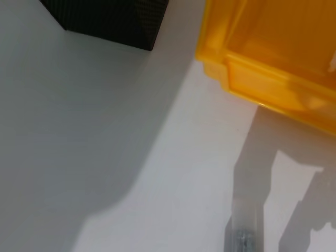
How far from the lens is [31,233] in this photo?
208 millimetres

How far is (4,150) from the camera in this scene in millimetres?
223

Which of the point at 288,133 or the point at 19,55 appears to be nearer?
the point at 288,133

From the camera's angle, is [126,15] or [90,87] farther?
[90,87]

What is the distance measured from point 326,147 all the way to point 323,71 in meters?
0.049

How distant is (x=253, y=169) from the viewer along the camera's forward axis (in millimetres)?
200

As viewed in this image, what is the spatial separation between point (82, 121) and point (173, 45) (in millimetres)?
83

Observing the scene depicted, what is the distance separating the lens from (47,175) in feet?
0.707

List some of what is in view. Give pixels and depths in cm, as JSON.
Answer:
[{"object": "knife", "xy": [242, 238], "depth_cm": 19.1}, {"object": "pen holder", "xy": [110, 21], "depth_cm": 20.2}]

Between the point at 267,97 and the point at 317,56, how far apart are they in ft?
0.202

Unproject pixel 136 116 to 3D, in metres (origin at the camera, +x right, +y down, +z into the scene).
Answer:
(-0.024, -0.007, 0.218)

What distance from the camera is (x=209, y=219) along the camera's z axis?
0.196 meters

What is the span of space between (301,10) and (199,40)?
0.108 m

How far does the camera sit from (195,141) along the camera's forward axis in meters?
0.209

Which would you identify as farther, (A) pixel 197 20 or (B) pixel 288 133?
(A) pixel 197 20

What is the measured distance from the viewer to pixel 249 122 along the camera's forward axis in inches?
8.18

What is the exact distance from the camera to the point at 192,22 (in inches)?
9.04

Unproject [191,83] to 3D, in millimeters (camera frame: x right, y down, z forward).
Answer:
(14, -30, 219)
